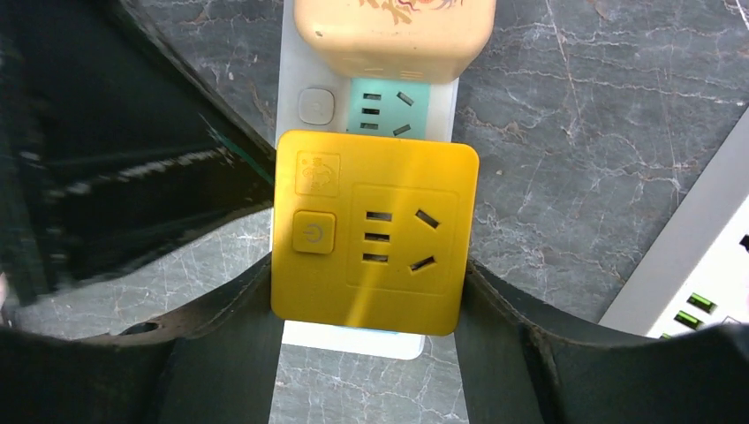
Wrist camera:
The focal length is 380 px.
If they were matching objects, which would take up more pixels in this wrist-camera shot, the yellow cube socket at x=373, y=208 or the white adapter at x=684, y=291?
The yellow cube socket.
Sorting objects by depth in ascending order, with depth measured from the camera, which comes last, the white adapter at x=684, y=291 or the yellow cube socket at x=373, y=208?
The white adapter.
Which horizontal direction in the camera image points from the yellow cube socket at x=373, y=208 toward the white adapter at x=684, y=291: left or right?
Right.
